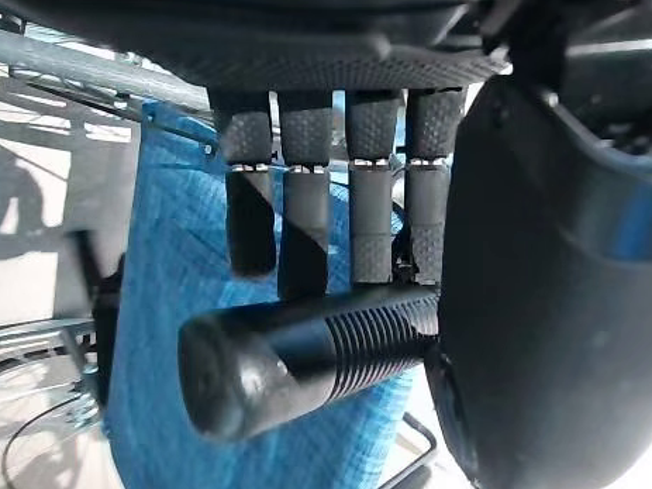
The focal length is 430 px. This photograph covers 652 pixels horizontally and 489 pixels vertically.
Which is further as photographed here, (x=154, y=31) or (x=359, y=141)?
(x=359, y=141)

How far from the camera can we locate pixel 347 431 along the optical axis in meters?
0.264

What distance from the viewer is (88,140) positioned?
732mm

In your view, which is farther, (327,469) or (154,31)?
(327,469)

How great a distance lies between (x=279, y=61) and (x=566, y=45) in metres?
0.043

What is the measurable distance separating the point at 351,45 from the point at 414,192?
0.072 meters

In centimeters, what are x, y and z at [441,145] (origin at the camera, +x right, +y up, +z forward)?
(3.4, 2.9, 12.3)

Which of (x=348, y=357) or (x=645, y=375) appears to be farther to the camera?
(x=348, y=357)

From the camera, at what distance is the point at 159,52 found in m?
0.063

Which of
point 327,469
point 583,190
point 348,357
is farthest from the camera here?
point 327,469

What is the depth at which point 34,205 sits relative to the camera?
71.4 cm

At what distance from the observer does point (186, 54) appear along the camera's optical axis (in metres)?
0.064

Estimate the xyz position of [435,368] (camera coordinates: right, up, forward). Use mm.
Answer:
(21, -24, 81)

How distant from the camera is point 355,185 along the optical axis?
0.137 metres

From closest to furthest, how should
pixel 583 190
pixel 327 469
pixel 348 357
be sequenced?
pixel 583 190 < pixel 348 357 < pixel 327 469

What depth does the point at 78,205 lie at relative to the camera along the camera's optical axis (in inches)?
29.74

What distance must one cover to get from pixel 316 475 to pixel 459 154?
27.2 cm

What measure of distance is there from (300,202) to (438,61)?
2.85 inches

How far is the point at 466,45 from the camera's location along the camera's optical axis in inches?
2.41

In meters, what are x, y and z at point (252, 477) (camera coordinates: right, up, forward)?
(-0.053, -0.171, 0.323)

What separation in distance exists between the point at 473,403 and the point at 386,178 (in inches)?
3.18

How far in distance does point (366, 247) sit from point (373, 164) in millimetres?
27

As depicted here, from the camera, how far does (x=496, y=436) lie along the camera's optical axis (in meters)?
0.064
